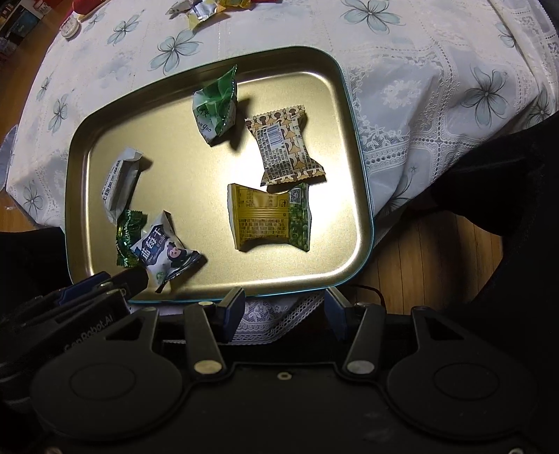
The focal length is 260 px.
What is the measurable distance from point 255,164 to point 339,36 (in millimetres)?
179

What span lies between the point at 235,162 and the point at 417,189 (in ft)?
0.62

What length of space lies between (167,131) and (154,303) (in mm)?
174

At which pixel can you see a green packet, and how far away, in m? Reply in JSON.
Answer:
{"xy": [217, 108], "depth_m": 0.198}

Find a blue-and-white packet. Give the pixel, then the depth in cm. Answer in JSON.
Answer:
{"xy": [164, 250], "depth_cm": 20.2}

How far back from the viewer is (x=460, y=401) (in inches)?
1.49

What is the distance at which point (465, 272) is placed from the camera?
0.47 meters

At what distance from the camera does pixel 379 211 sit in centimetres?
22.3

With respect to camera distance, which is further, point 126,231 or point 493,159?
point 126,231

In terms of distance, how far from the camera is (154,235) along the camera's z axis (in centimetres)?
20.4

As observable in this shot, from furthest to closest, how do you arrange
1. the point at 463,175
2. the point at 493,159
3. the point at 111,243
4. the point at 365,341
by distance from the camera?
the point at 111,243, the point at 463,175, the point at 493,159, the point at 365,341

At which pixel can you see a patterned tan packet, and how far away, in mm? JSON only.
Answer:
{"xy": [283, 147], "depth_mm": 198}

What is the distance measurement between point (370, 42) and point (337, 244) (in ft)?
0.74

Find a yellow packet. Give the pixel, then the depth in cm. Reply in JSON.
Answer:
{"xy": [269, 217], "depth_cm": 19.1}

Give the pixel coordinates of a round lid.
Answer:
(68, 27)

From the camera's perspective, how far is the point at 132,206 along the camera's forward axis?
0.24 metres

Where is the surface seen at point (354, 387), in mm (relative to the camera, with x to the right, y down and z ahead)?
(16, 36, 50)

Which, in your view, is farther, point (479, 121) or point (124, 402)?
point (479, 121)

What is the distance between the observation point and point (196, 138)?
0.23m

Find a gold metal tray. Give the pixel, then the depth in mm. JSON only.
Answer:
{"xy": [342, 195], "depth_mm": 208}

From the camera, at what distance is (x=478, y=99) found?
203 millimetres

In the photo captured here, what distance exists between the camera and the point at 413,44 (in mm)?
212

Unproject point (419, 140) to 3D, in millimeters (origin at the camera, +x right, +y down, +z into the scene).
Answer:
(138, -94, 233)
